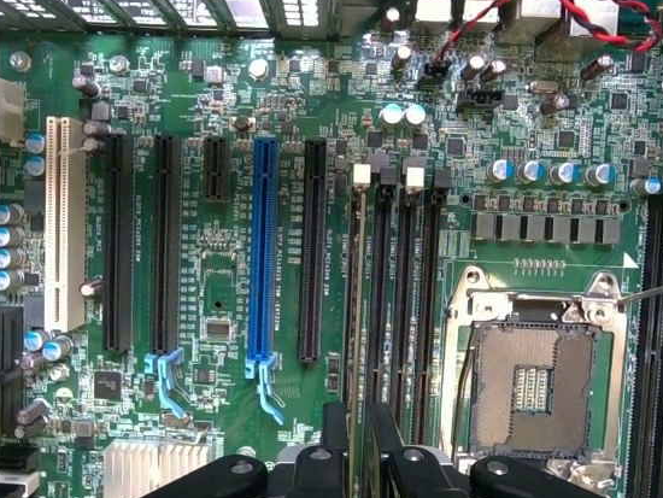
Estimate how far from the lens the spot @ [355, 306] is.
Approximately 0.20 m.

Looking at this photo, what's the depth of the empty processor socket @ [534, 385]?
Approximately 0.21 m.

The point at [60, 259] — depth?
Approximately 0.19 m.

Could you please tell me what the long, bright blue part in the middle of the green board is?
A PCI Express expansion slot

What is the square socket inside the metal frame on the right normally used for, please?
It is normally used to hold a computer's processor and connect it to the motherboard.

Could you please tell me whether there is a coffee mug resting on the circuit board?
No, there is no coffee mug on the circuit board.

